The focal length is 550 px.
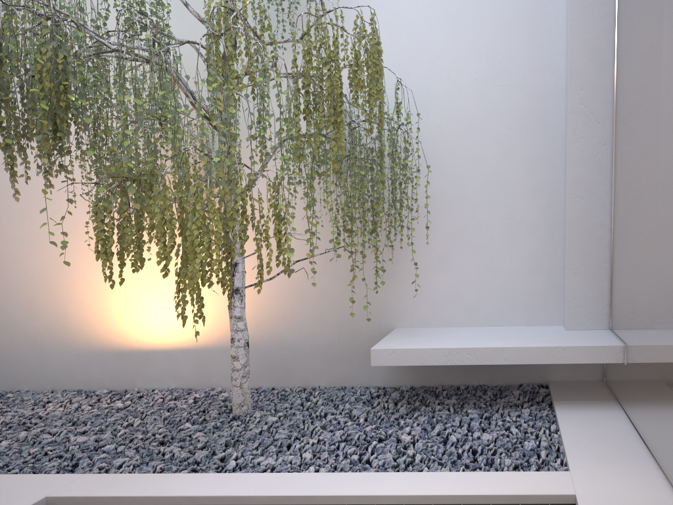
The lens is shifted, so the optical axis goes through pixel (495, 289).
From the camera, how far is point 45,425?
3231mm

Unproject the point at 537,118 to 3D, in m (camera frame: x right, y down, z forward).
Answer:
(0.28, -1.14, 3.68)

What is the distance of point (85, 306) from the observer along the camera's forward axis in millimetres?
3918

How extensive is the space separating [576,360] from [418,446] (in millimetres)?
999

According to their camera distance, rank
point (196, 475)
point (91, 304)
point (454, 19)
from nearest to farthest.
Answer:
point (196, 475) < point (454, 19) < point (91, 304)

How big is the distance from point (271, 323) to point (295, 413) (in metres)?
0.85

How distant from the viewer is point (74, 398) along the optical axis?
3832mm

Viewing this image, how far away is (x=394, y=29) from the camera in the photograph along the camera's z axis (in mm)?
3652

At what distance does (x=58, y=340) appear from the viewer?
395 centimetres

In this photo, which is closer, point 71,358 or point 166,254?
point 166,254

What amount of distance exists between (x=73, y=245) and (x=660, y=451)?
4.10 meters

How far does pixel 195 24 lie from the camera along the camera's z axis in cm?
370

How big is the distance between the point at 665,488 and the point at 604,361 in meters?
1.01

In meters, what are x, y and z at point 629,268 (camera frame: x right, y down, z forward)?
(0.75, -0.12, 3.01)

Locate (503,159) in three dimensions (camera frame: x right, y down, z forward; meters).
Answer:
(0.06, -0.88, 3.71)

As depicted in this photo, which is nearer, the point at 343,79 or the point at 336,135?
the point at 336,135

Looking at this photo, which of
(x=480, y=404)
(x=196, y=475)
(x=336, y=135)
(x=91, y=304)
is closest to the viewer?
(x=196, y=475)

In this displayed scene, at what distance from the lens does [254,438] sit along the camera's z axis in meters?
2.95

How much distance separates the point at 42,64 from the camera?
7.56ft

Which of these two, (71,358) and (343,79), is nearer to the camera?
(343,79)

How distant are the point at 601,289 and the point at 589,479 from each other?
5.05ft

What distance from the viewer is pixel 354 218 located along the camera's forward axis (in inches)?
120

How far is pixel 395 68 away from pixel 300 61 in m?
0.65
